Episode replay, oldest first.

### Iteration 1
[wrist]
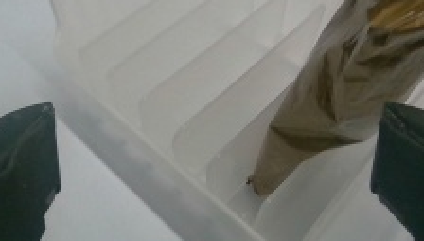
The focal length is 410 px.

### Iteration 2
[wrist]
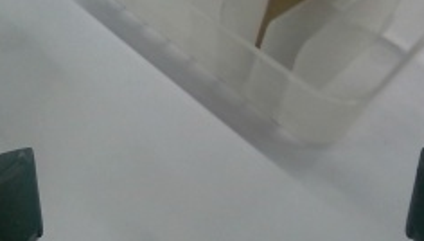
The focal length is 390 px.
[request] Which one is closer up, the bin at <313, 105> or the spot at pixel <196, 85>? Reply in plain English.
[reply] the bin at <313, 105>
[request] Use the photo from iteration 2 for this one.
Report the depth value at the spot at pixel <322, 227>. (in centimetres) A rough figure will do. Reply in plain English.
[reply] I'd estimate 21 cm.
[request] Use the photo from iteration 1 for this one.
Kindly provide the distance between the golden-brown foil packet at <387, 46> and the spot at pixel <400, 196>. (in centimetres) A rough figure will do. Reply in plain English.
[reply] Looks like 4 cm.
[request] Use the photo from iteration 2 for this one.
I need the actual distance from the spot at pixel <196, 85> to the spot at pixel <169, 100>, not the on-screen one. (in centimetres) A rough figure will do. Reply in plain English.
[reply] ~2 cm
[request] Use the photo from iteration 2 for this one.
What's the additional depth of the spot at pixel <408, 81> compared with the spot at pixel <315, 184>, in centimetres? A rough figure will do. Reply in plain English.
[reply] Estimated 6 cm.
